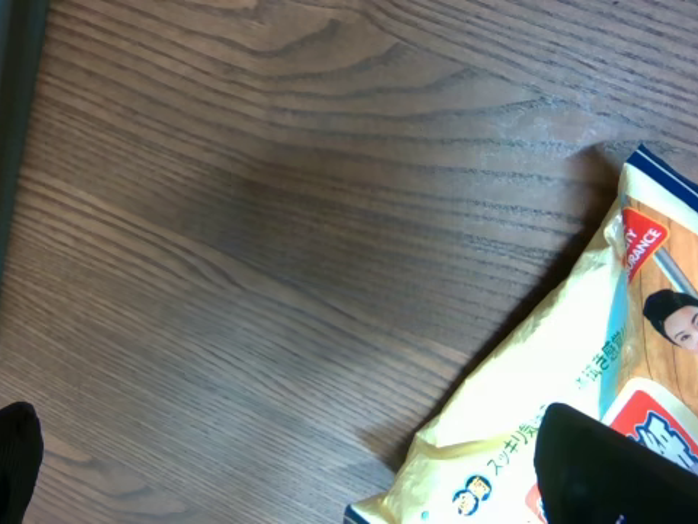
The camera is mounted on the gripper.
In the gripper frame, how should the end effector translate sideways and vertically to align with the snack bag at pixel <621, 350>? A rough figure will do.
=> It's 14 centimetres to the right and 4 centimetres down in the gripper's frame.
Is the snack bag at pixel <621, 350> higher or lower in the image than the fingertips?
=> In the image, the snack bag at pixel <621, 350> appears higher than the fingertips.
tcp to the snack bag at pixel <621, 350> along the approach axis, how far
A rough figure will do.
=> I'd say 8 centimetres.
